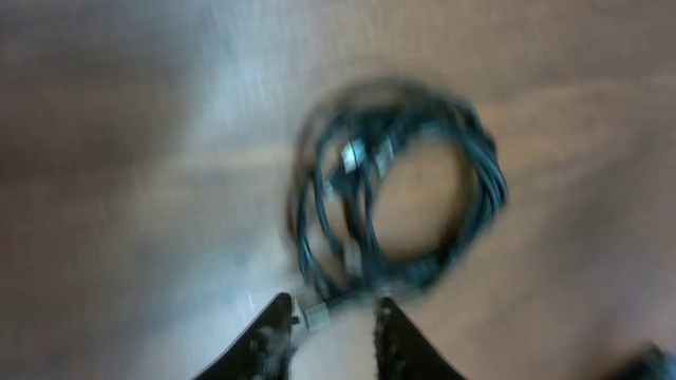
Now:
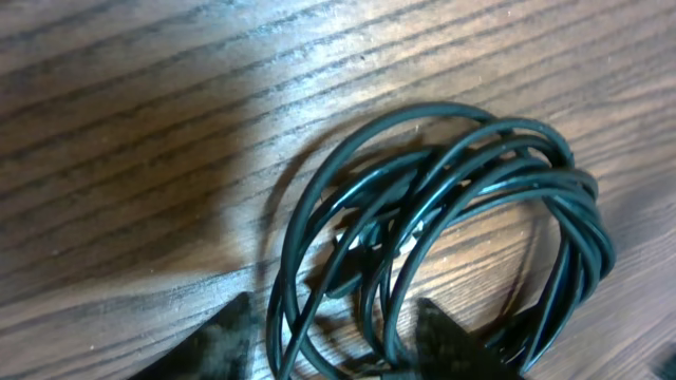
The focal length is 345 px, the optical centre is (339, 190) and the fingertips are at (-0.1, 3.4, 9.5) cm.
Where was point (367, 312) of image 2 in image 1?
[355, 208]
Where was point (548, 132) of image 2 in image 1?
[467, 104]
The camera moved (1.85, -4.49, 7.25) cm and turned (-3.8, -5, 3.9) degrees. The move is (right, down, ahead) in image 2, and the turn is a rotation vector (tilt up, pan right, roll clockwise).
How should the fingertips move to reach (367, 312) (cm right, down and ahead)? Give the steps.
Match in image 1: (355, 208)
Lens distortion: small
Corrected for the turn = (355, 208) rotated by (3.8, 5, -3.9) degrees = (386, 183)
Shift in y = 183 - 312 = -129 px
Pixels from centre = 183 - 190 = -7 px
Depth = (focal length × move down - pixels from centre × move ahead) / shift = (345 × (-4.49) - (-7) × 7.25) / (-129) = (-1549.05 - (-50.75)) / (-129) = -1498.3 / (-129) = 11.6 cm
Right of the camera = (x - centre x) × depth / focal length = (367 - 339) × 11.6 / 345 = 0.9 cm
Down from the camera = (y - centre y) × depth / focal length = (312 - 190) × 11.6 / 345 = 4.1 cm
Offset = (right, down, depth) - fingertips = (0.9, 4.1, 11.6) - (-0.1, 3.4, 9.5) = (1.0, 0.7, 2.1) cm
Between the fingers? no
